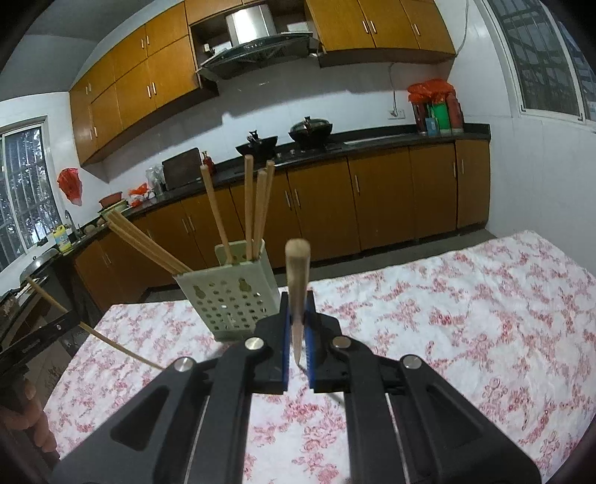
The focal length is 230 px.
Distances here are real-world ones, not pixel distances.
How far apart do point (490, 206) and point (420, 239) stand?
72.3cm

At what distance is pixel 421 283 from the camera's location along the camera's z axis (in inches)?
14.31

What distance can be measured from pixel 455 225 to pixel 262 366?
1863mm

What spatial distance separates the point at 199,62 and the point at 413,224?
2.02 meters

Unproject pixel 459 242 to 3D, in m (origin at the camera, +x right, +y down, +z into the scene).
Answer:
(1.239, -0.002, 1.420)

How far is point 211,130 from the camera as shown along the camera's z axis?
5.739 feet

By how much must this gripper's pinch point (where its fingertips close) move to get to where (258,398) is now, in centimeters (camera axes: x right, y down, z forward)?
(-4.9, 16.3, 11.3)

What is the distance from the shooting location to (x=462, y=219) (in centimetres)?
142.3

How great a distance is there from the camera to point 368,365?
63mm

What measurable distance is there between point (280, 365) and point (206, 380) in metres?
0.03

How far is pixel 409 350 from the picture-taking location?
254mm

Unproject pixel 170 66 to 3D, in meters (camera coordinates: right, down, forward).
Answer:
(-0.973, -1.359, 1.158)

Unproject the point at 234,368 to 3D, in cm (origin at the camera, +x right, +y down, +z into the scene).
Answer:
(-2.0, 4.0, 6.3)

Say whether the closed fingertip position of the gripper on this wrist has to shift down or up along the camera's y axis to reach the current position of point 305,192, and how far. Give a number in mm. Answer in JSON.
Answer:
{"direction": "up", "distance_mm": 352}

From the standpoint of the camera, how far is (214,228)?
1.52 m

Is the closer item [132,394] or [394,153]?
[132,394]

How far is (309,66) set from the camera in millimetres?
1496

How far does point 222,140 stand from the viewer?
1.78m

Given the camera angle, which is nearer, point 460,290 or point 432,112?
point 460,290

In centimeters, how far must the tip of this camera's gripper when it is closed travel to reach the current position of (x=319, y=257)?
149.0

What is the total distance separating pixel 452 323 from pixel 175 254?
5.954ft

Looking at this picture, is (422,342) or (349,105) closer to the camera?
(422,342)

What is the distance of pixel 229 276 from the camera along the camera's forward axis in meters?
0.28

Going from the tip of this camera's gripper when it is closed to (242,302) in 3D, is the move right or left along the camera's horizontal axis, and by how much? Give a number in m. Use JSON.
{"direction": "left", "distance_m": 0.076}

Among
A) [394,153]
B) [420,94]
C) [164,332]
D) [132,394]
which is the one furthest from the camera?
[420,94]

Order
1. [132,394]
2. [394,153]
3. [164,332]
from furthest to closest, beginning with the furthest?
[394,153], [164,332], [132,394]

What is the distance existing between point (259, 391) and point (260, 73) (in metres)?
2.11
